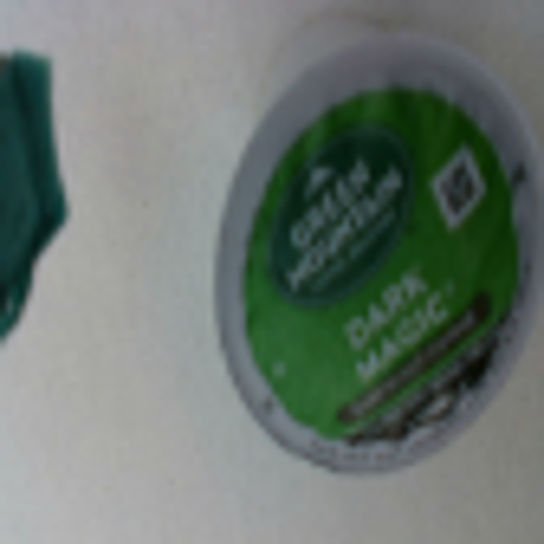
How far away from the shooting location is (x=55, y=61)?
29.9 cm

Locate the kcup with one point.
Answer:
(385, 223)
